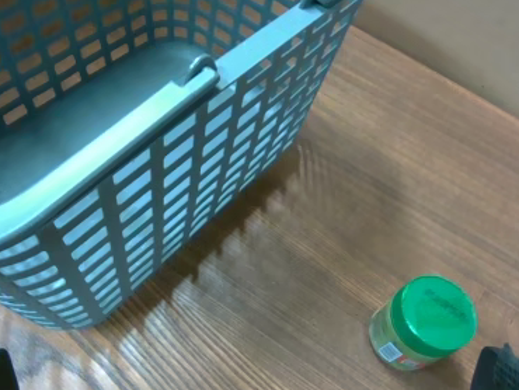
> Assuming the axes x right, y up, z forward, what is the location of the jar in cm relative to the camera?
(14.6, -9.1, 37.3)
